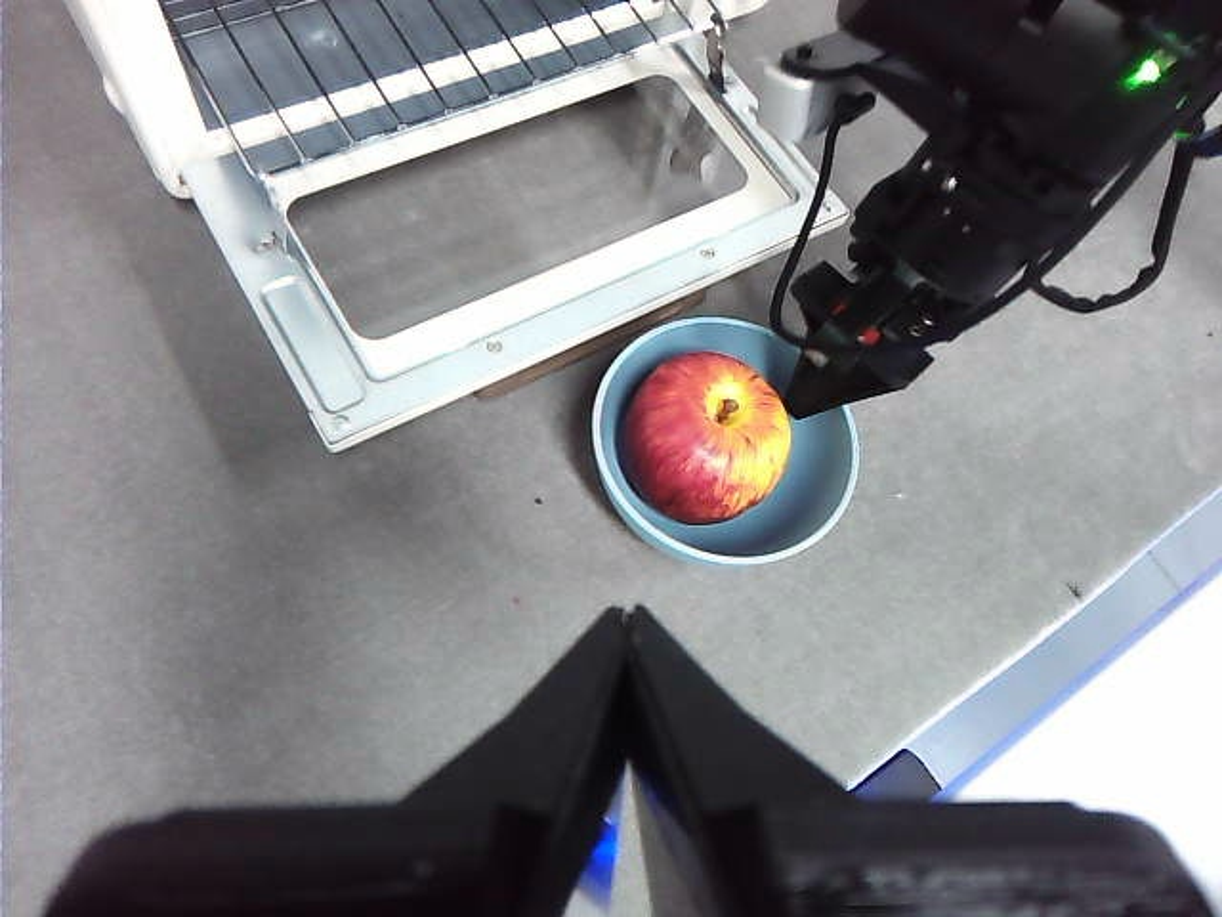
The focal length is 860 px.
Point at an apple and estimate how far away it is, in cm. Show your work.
Position in the image: (707, 425)
Edges: (706, 352), (706, 522)
Apparent size = 522 - 352 = 170 px
Real size ~ 7.6 cm
Distance from the camera = focal length * real size / apparent size = 860 * 7.6 / 170 = 38.4 cm
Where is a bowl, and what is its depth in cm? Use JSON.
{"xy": [808, 501], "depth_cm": 39.2}
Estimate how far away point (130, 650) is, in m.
0.361
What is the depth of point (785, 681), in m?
0.398
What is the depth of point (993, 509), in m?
0.451
